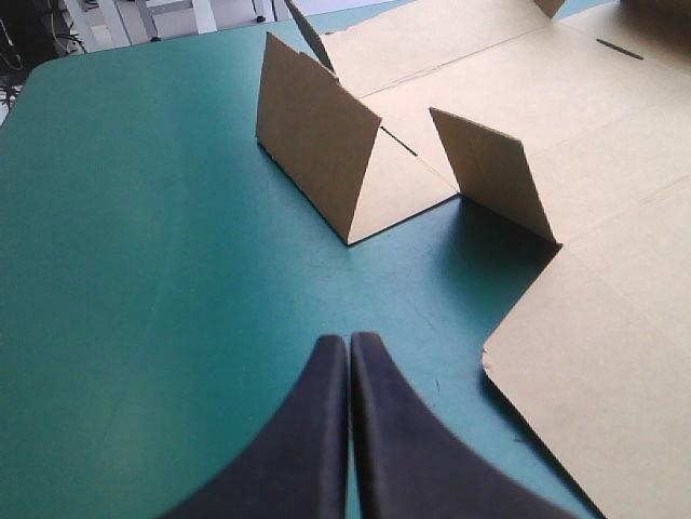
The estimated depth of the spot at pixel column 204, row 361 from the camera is 31.7 cm.
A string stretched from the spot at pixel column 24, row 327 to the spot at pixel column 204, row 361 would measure 12.6 cm.
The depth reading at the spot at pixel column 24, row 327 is 34.5 cm.
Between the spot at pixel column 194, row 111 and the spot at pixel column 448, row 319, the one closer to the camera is the spot at pixel column 448, row 319.
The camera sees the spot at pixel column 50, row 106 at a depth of 55.7 cm.
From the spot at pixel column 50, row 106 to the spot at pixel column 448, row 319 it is 46.9 cm.
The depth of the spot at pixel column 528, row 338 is 31.5 cm.
